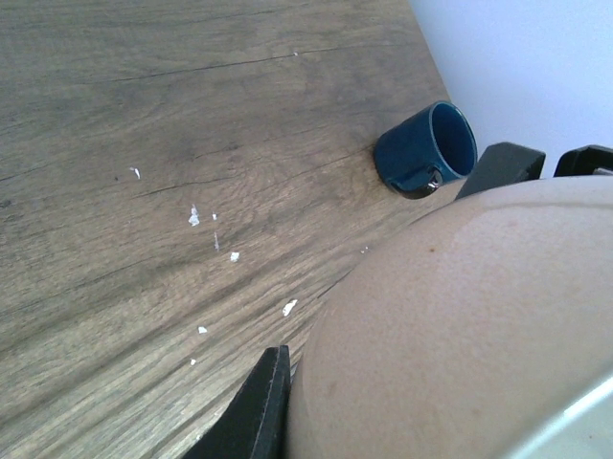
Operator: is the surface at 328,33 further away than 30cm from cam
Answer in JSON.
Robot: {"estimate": true}
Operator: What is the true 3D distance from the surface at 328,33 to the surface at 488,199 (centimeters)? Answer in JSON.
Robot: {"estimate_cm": 43.7}
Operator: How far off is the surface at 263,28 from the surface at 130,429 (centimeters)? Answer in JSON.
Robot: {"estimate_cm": 37.5}
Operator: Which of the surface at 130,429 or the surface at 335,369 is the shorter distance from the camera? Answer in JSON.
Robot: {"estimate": "surface at 335,369"}
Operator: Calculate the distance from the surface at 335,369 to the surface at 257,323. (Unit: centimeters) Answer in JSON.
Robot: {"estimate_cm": 25.1}
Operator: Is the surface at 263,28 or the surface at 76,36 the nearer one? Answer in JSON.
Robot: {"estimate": "surface at 76,36"}
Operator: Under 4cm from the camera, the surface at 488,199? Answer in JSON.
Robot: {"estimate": false}
